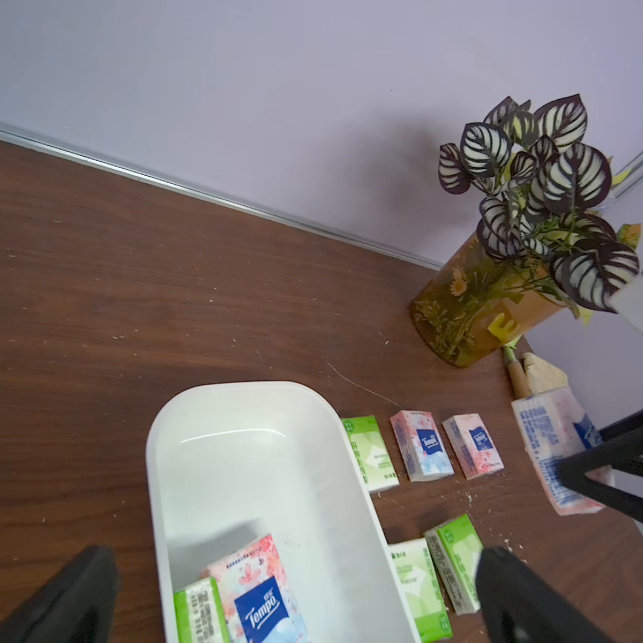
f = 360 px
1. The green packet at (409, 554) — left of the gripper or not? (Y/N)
N
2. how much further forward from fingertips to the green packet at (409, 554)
15.2 centimetres
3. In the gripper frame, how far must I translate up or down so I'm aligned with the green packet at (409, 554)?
22.0 centimetres down
